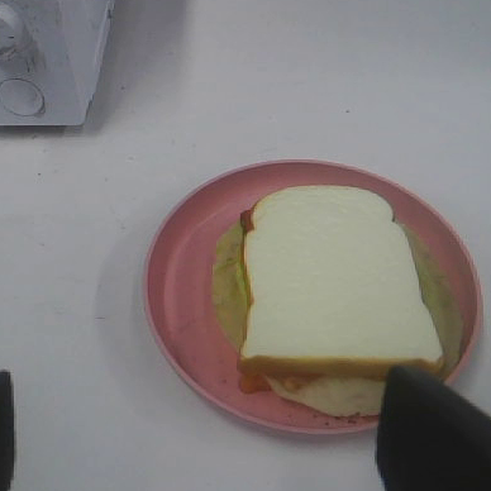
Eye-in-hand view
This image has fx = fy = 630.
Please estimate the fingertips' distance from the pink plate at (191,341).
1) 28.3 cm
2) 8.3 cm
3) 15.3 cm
1
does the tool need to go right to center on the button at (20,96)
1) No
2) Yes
1
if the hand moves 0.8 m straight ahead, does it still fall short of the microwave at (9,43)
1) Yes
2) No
2
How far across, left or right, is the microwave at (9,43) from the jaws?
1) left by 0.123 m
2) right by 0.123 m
1
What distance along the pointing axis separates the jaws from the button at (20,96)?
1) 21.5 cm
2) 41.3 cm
2
